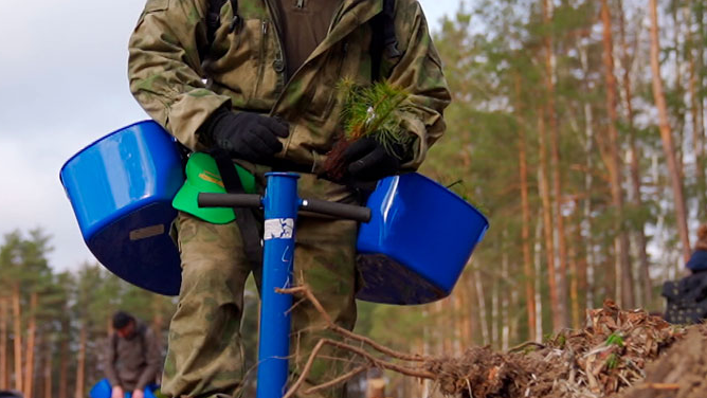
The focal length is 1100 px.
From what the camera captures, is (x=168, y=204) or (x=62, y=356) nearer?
(x=168, y=204)

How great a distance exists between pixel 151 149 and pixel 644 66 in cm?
2563

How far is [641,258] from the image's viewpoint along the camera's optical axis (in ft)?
79.8

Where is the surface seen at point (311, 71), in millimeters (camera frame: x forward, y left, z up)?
(4244, 162, 493)

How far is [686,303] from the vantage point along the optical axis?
28.3 ft

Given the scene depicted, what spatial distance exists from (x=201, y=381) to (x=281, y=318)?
0.38 metres

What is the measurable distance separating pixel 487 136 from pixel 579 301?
448cm

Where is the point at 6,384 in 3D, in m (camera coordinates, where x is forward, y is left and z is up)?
(51.85, 16.71, -9.00)

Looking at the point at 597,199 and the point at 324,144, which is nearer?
the point at 324,144

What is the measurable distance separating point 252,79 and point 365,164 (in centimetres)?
58

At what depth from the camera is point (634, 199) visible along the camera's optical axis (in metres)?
22.8

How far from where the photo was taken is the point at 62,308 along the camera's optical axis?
50.9 metres

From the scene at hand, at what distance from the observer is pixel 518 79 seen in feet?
83.6

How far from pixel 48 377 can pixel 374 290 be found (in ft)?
160

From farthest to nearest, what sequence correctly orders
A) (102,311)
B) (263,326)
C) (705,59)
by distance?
1. (102,311)
2. (705,59)
3. (263,326)

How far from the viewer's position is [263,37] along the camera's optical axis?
166 inches

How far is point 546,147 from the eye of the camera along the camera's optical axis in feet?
81.0

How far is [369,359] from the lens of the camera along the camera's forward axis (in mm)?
3810

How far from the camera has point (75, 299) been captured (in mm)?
53074

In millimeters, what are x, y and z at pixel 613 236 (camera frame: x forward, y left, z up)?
(22386, -5080, -733)

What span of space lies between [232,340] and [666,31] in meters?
24.9

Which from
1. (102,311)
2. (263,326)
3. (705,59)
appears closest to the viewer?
(263,326)

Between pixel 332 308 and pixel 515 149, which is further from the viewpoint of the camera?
pixel 515 149
